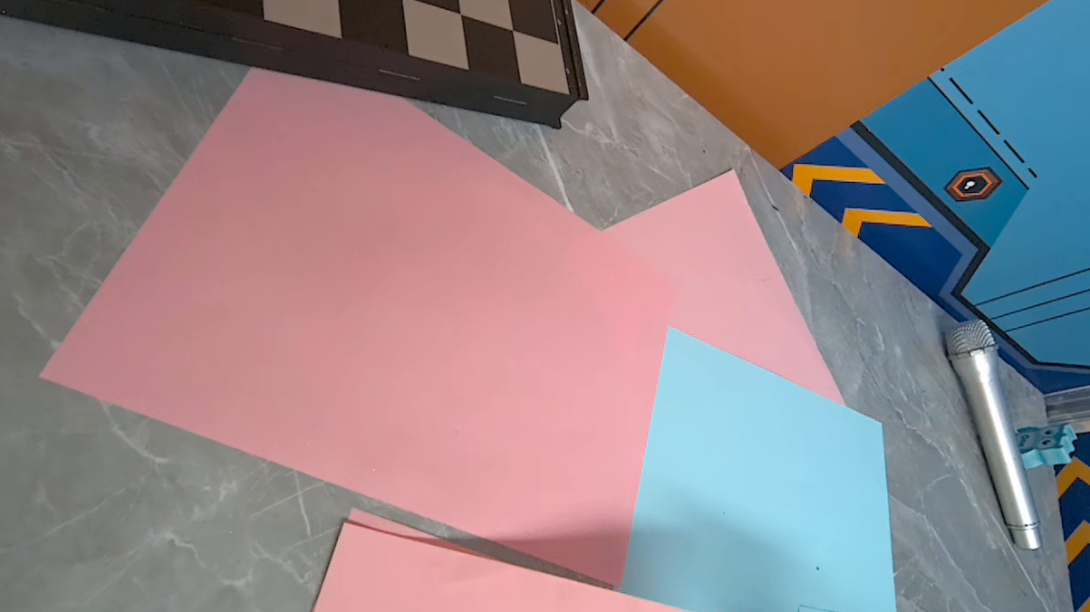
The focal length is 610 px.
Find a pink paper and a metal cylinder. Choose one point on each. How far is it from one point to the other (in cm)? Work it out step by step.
Pink paper: at (357, 305), depth ≈ 32.1 cm
Metal cylinder: at (973, 355), depth ≈ 66.8 cm
Offset across the image ≈ 53.6 cm
Depth offset = 66.8 - 32.1 = 34.7 cm
Straight-line distance = sqrt(offset across the image^2 + depth offset^2) = sqrt(53.6^2 + 34.7^2) = 63.9 cm
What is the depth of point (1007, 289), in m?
0.707
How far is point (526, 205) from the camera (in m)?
0.403
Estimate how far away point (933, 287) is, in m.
0.728
